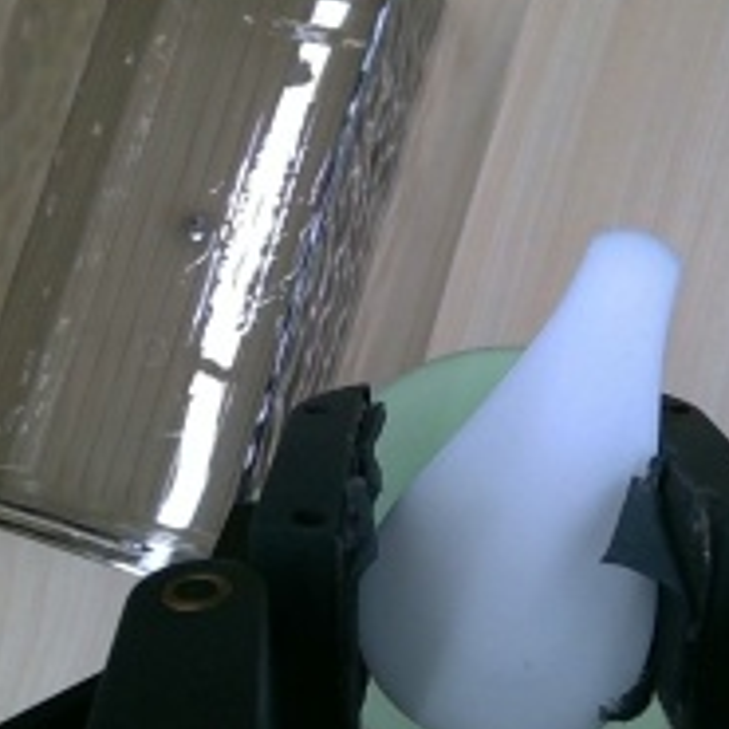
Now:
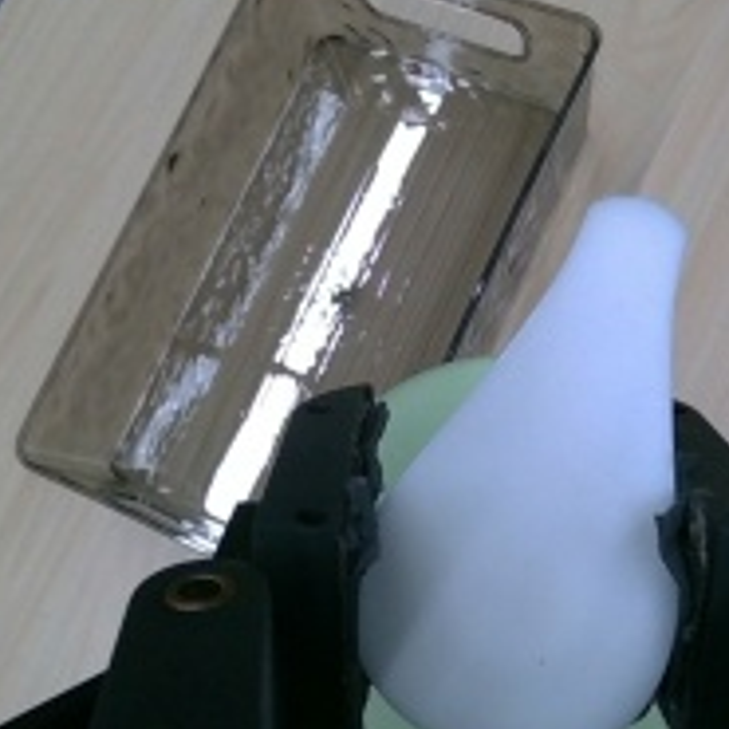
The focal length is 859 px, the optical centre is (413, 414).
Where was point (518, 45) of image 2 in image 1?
out of view
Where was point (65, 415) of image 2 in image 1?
out of view
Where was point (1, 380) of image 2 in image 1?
out of view
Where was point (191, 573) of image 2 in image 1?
on the gripper
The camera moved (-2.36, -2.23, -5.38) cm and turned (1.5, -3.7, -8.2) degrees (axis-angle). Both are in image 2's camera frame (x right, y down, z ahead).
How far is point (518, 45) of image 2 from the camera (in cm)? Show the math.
Match in image 1: out of view, so can't triangulate
Estimated depth: about 38.5 cm
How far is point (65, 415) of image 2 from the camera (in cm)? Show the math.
Match in image 1: out of view, so can't triangulate
Estimated depth: about 37.6 cm
